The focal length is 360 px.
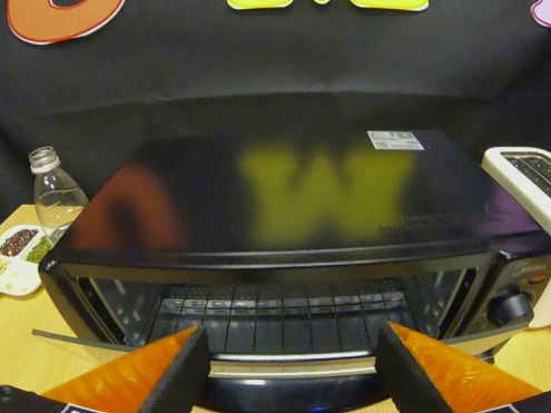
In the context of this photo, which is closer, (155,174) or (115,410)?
(115,410)

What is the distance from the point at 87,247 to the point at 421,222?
0.194 meters

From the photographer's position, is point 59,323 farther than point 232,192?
Yes

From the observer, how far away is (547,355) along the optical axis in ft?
0.858

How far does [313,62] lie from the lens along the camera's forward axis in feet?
1.718

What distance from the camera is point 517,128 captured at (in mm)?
547

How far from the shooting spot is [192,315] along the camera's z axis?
1.032 ft

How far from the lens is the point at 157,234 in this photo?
19.5cm

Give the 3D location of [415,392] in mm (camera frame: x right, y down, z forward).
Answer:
(43, 68, 93)

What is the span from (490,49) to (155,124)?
23.87 inches

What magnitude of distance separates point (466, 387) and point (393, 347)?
0.040 meters

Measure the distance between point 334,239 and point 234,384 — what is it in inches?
4.00

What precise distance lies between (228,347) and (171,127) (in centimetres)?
43.5

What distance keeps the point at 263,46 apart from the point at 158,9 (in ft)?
0.634

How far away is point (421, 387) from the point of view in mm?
90

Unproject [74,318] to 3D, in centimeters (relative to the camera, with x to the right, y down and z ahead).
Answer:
(-13.5, 8.5, 19.9)

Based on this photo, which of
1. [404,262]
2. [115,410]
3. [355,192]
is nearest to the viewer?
[115,410]

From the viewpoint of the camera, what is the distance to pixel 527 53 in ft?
1.539

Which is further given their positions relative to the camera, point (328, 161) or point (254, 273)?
point (328, 161)

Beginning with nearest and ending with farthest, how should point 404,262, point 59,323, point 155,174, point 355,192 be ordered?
point 404,262
point 355,192
point 155,174
point 59,323

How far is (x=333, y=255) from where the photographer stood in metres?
0.174

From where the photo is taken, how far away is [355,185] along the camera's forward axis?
23.5cm

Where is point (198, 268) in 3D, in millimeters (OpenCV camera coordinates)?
(-38, 35, 172)
